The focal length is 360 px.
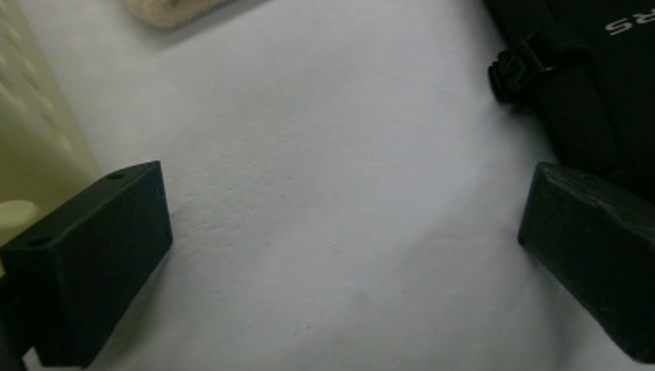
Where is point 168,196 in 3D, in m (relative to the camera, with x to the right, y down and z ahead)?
(-0.046, 0.003, 0.104)

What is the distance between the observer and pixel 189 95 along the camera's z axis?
0.118 metres

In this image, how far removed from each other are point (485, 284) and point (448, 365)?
23mm

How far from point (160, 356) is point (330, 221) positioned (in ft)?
0.178

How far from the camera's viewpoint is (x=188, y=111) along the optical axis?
0.116m

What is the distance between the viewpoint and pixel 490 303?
0.092 m

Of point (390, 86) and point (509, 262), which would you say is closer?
point (509, 262)

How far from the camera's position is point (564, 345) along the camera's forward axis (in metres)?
0.088

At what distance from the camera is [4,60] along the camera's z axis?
0.081 meters

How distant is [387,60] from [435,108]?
25mm

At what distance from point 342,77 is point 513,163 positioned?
61 mm

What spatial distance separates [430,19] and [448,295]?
3.92 inches

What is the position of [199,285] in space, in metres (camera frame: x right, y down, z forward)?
(-0.033, 0.026, 0.093)

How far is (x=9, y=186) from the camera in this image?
71 millimetres

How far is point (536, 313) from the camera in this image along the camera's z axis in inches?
3.60

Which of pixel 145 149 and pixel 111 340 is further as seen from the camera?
pixel 145 149

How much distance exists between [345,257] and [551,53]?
75mm

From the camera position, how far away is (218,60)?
0.408 feet

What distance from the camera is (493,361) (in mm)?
86

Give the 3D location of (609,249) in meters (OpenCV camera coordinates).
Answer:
(0.048, 0.011, 0.061)

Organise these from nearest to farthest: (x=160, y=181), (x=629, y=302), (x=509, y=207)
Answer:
1. (x=629, y=302)
2. (x=160, y=181)
3. (x=509, y=207)

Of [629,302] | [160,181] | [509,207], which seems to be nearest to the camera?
[629,302]
